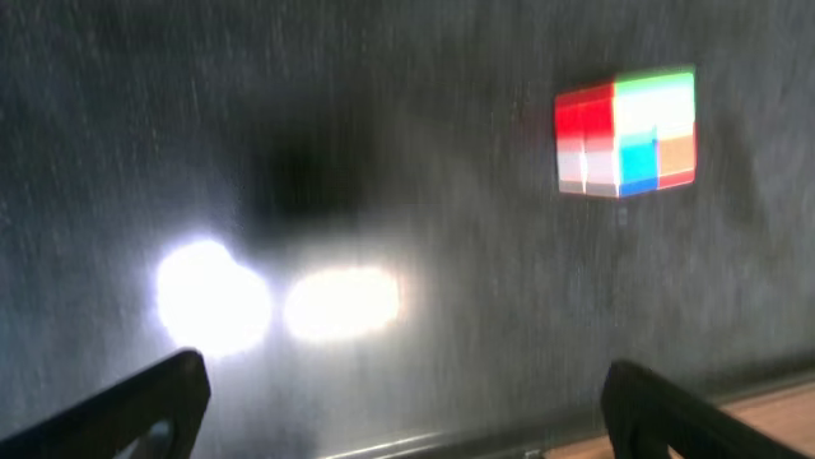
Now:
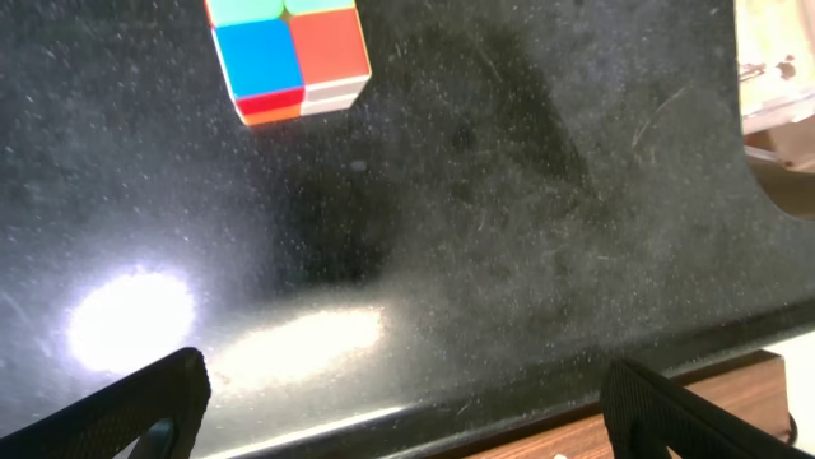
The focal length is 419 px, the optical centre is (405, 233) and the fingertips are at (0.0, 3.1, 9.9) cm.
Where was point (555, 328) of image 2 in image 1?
[729, 336]
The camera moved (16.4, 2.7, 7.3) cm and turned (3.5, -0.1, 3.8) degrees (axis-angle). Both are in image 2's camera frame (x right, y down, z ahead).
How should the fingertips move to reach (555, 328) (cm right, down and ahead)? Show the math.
In image 1: (729, 336)
Lens distortion: small
With the camera's turn undone = (729, 336) rotated by (-3.5, 0.1, -3.8) degrees = (742, 341)
Shift in x = 742 − 555 = 187 px
Pixels from centre = 742 − 405 = 337 px
Depth = (focal length × move right − pixels from centre × move ahead) ÷ shift = (419 × 16.4 − 337 × 7.3) ÷ 187 = (6871.6 − 2460.1) ÷ 187 = 4411.5 ÷ 187 = 23.6 cm
Right of the camera = (x − centre x) × depth ÷ focal length = (555 − 405) × 23.6 ÷ 419 = 8.4 cm
Down from the camera = (y − centre y) × depth ÷ focal length = (328 − 233) × 23.6 ÷ 419 = 5.4 cm
From the fingertips = (right, down, depth) − fingertips = (8.4, 5.4, 23.6) − (0.0, 3.1, 9.9) = (8.4, 2.3, 13.7) cm
Between the fingers? no
